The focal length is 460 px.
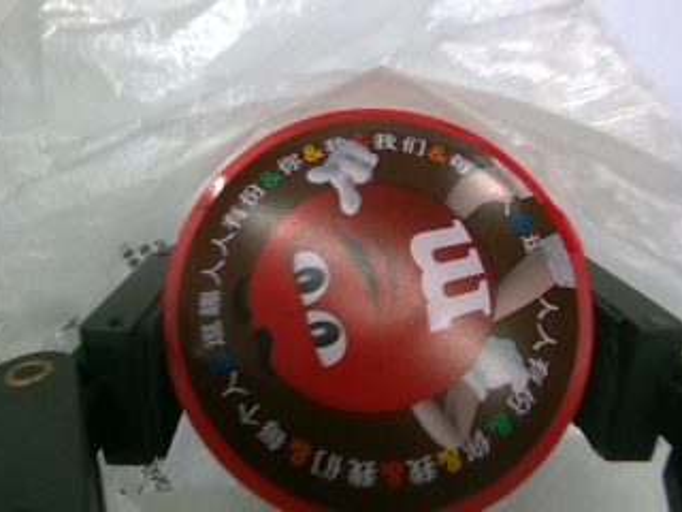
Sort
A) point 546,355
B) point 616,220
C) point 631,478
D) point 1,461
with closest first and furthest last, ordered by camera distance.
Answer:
point 1,461
point 546,355
point 631,478
point 616,220

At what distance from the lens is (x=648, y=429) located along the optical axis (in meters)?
0.073

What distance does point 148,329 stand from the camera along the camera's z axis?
2.76 inches

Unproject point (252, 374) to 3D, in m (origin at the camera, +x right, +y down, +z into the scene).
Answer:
(-0.014, 0.018, 0.072)

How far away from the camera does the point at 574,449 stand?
109mm

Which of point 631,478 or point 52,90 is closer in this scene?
point 631,478

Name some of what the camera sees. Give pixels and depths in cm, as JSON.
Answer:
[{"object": "red round candy tin", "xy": [376, 310], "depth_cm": 7.5}]

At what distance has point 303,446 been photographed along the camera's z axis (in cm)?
6.9

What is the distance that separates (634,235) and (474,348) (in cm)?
10.0

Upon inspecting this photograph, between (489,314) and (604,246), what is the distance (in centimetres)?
8.8

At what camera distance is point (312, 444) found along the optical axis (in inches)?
2.74

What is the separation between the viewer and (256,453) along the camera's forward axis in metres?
0.069

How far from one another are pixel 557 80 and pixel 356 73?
0.069m

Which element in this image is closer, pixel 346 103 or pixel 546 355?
pixel 546 355

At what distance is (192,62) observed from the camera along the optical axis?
16.3 cm

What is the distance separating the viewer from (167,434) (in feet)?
0.246

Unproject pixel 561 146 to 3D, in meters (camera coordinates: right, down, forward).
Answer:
(0.072, -0.036, 0.151)

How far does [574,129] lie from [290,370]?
0.131m
